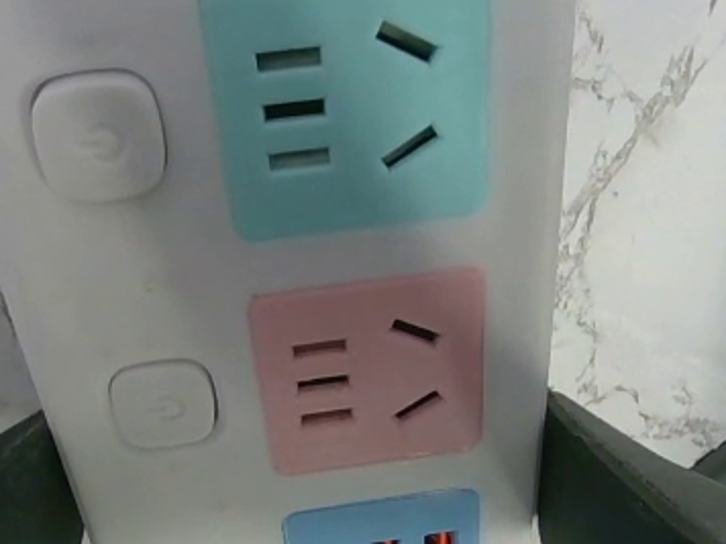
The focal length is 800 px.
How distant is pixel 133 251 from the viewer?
0.101 meters

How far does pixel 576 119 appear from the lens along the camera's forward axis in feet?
0.630

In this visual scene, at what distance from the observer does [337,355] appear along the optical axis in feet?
0.374

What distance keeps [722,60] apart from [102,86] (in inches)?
7.00

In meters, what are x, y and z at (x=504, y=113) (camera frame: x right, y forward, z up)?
(0.017, 0.102, 0.020)

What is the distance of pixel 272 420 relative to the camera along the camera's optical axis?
118 mm

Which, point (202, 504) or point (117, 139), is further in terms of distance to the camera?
point (202, 504)

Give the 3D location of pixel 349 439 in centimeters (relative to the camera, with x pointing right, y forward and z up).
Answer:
(-0.2, 12.2, -2.6)

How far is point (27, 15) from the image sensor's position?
8.6cm

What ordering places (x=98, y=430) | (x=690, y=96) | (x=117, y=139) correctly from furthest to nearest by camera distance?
(x=690, y=96)
(x=98, y=430)
(x=117, y=139)

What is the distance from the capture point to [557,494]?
132mm

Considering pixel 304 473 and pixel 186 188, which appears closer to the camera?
pixel 186 188

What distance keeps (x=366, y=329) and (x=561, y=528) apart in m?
0.049

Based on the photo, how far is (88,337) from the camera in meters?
0.106

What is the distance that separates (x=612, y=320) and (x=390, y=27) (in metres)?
0.163

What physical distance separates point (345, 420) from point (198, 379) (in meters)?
0.023

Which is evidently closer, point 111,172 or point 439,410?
point 111,172

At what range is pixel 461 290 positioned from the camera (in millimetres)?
113

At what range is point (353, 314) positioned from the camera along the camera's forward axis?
0.365ft

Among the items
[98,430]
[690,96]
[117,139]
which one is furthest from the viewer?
[690,96]

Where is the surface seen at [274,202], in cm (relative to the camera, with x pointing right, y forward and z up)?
(-1.1, 10.1, 0.9)

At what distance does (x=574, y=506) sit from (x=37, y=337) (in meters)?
0.083

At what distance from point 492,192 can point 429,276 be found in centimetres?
1.4
